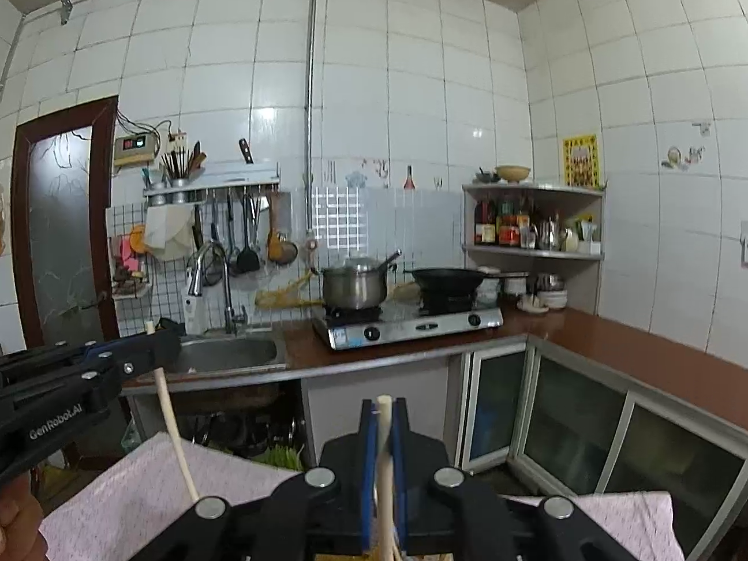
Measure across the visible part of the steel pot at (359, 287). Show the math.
True size ≈ 17.7 cm
Opposite edges: (358, 260), (369, 308)
Size in pixels = √((369 − 358)² + (308 − 260)²) = 49 px
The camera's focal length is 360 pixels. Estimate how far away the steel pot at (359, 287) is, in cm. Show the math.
Distance = focal length × true size / size in pixels = 360 × 17.7 / 49 = 130.0 cm
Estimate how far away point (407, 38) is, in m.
1.463
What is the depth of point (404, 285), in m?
1.717
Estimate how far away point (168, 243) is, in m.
1.192
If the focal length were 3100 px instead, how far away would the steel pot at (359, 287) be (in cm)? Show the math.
Distance = focal length × true size / size in pixels = 3100 × 17.7 / 49 = 1119.8 cm
